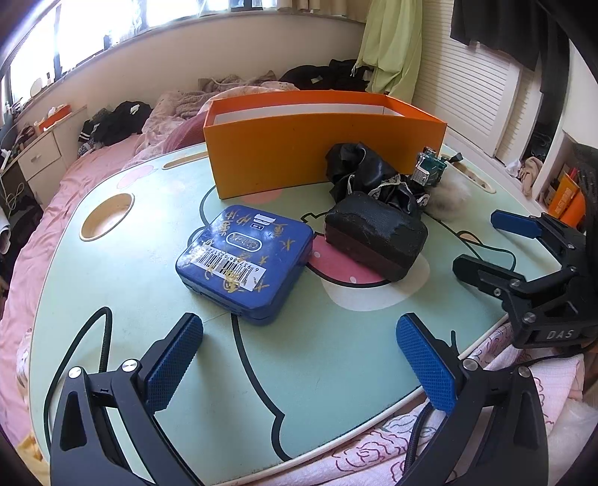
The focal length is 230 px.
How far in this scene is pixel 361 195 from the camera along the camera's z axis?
0.156m

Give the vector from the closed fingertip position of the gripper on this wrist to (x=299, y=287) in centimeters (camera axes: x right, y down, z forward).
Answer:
(0.1, -1.7, 1.1)

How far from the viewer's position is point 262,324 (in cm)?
12.5

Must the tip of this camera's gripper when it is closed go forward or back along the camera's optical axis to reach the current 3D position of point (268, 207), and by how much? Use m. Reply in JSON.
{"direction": "forward", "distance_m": 0.065}

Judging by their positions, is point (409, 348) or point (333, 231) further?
point (333, 231)

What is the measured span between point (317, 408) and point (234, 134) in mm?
189

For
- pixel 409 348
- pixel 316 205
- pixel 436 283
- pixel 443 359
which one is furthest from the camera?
pixel 316 205

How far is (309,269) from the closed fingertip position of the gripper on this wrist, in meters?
0.035

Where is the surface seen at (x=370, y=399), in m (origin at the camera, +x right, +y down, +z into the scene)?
(0.035, 0.069, 0.094)

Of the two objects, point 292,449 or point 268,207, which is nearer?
point 292,449

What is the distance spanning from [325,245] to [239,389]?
0.110 m

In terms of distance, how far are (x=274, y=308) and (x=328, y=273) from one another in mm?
44

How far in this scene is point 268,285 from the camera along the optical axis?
11.7 centimetres

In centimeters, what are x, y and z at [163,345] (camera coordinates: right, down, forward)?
(-5.7, 3.7, 7.9)

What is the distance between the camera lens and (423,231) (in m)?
0.133

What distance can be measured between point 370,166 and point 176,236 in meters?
0.168

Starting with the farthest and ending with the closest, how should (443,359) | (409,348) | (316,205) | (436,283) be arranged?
(316,205) → (436,283) → (409,348) → (443,359)

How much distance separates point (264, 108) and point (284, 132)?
11.2 centimetres

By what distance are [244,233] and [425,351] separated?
0.118 meters

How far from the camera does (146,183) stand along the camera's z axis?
23.9 centimetres

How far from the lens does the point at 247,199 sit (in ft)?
0.672

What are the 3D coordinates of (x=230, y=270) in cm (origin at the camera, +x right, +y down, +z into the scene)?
(-3.7, 0.7, 12.2)

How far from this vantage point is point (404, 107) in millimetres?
228

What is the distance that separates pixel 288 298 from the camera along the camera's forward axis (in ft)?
0.449

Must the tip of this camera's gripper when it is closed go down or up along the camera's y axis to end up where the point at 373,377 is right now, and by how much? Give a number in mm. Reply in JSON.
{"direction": "down", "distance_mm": 26}

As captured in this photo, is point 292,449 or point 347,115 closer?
point 292,449

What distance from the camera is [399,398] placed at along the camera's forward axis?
9.2cm
